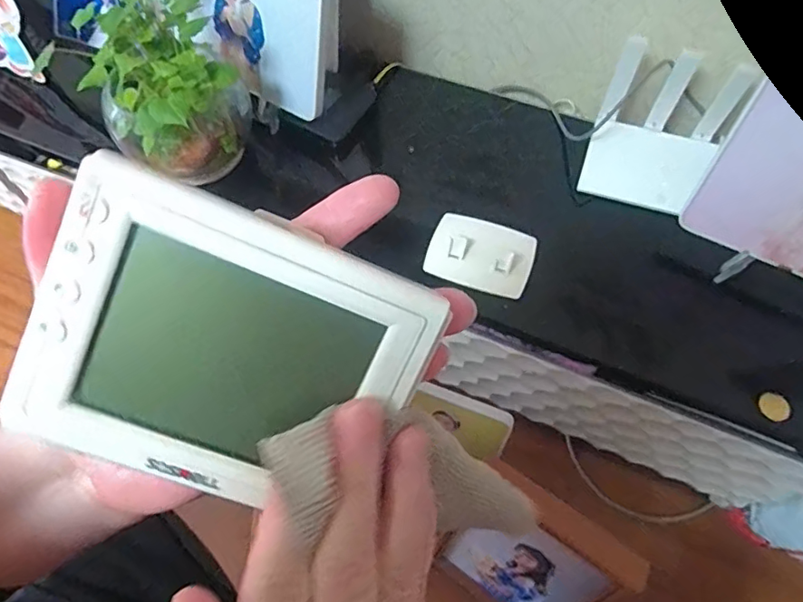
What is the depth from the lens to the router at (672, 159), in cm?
65.0
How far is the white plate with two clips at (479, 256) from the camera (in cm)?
64.0
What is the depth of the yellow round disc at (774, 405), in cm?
56.2
